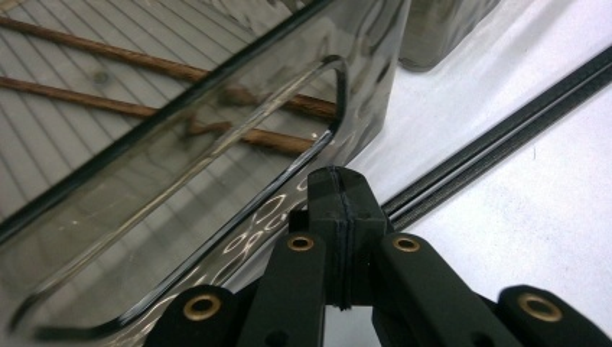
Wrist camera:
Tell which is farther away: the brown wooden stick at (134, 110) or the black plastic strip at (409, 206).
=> the brown wooden stick
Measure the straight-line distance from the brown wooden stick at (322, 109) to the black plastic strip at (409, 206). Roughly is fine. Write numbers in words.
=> five centimetres
